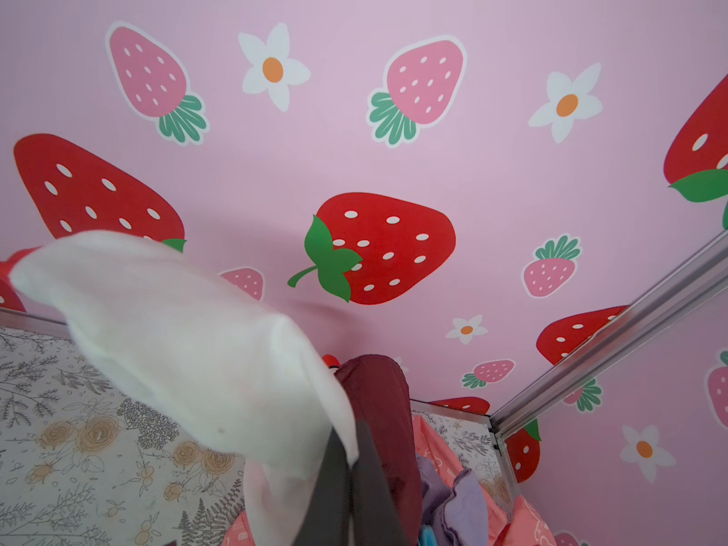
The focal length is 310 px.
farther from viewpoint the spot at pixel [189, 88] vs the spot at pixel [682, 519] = The spot at pixel [682, 519].
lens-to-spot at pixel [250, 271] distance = 16.2 inches.
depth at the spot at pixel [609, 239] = 15.4 inches.
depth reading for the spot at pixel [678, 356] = 16.8 inches.
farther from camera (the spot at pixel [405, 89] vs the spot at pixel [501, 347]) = The spot at pixel [501, 347].
